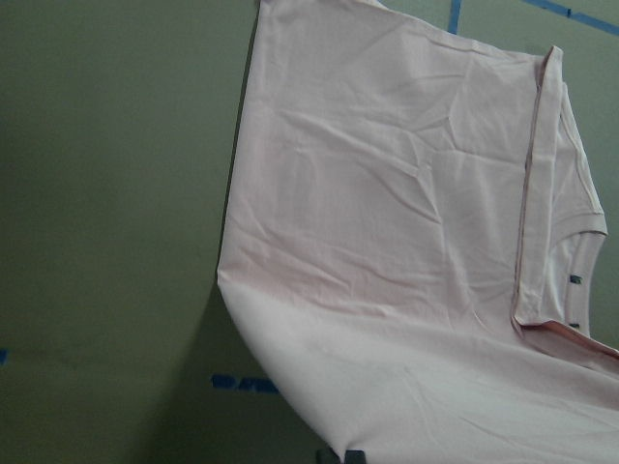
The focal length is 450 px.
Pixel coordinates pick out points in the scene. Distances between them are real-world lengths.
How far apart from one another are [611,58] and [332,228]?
35.6cm

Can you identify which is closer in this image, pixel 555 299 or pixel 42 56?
pixel 42 56

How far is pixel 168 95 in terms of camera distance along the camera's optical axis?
358 millimetres

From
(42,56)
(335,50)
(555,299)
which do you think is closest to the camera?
(42,56)

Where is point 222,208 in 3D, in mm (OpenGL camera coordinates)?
(-70, 21, -364)

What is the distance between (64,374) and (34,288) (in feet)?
0.220

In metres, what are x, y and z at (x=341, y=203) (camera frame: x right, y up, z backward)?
(0.027, 0.027, -0.386)

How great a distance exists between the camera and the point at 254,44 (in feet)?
1.232

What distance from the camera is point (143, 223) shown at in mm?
349

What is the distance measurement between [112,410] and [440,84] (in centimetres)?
38.9

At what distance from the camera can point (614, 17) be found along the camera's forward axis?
1.540 ft

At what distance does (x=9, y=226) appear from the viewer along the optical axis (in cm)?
32.7

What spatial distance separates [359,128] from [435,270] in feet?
0.472

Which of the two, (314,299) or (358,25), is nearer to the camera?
(314,299)

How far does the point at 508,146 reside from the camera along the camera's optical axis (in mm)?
428

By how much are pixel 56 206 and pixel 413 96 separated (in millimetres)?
311

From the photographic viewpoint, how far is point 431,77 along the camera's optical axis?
1.357 feet

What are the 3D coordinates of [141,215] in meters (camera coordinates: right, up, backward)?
(-0.130, 0.015, -0.349)

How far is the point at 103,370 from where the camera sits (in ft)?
1.106

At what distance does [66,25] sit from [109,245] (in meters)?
0.171

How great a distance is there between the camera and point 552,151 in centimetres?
44.1

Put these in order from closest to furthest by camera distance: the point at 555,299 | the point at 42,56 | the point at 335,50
the point at 42,56, the point at 335,50, the point at 555,299

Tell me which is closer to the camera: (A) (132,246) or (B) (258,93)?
(A) (132,246)
